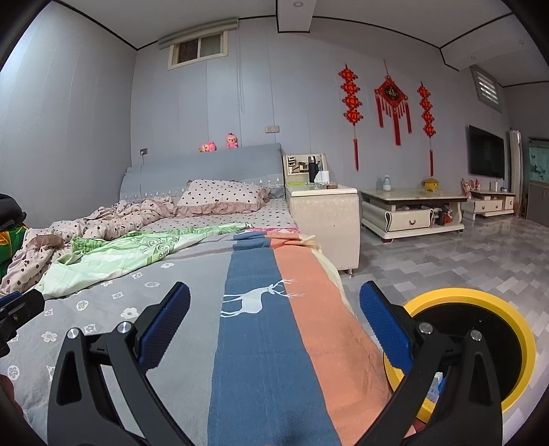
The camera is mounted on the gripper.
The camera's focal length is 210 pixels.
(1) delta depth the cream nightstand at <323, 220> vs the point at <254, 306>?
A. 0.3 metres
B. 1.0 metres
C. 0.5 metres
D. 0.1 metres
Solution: B. 1.0 metres
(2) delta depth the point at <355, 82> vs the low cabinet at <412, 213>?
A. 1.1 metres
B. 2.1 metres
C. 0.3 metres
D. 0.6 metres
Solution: C. 0.3 metres
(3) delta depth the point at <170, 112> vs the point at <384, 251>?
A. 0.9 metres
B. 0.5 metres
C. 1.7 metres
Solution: B. 0.5 metres
